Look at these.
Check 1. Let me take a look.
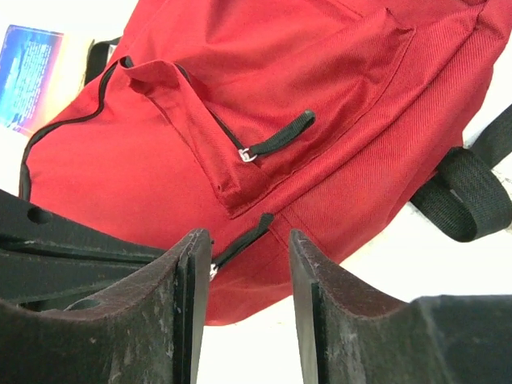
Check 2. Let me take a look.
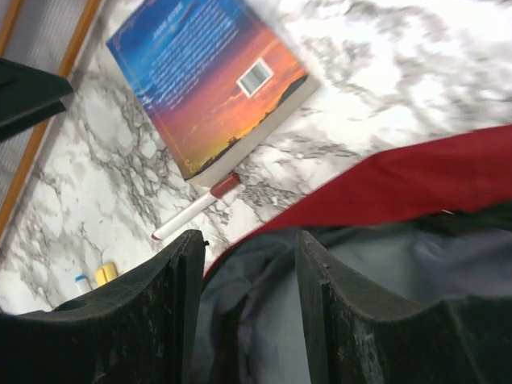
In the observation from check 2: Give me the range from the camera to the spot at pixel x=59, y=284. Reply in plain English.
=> 47.4 centimetres, roughly.
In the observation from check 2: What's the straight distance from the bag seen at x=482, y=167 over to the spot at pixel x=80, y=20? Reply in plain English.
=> ~47.1 centimetres
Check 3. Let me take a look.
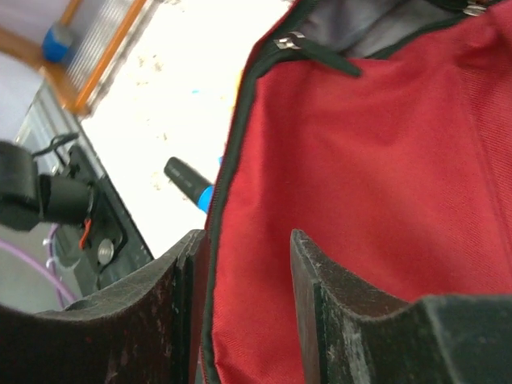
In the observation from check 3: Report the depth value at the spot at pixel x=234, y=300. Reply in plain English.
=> Approximately 19.3 centimetres.
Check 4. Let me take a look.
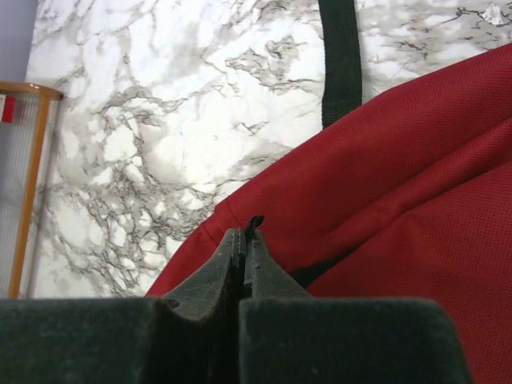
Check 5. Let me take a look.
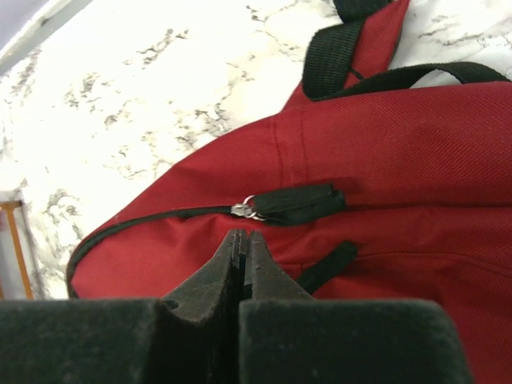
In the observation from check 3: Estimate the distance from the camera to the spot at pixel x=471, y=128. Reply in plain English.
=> 18.8 centimetres, roughly.
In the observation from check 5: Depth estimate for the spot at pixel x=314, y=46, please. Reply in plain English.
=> I'd estimate 19.4 centimetres.
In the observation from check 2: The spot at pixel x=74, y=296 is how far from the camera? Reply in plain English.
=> 46.0 centimetres from the camera.
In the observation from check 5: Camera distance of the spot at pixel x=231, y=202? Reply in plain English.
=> About 19.8 centimetres from the camera.
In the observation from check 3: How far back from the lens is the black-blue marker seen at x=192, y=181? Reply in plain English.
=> It's about 35.6 centimetres away.
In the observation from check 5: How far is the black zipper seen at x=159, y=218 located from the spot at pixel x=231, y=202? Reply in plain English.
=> They're about 4.6 centimetres apart.
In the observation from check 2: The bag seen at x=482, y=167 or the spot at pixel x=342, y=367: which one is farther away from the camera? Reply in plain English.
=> I'd go with the bag seen at x=482, y=167.
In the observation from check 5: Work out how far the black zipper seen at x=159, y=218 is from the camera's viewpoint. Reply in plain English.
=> 20.9 centimetres or so.
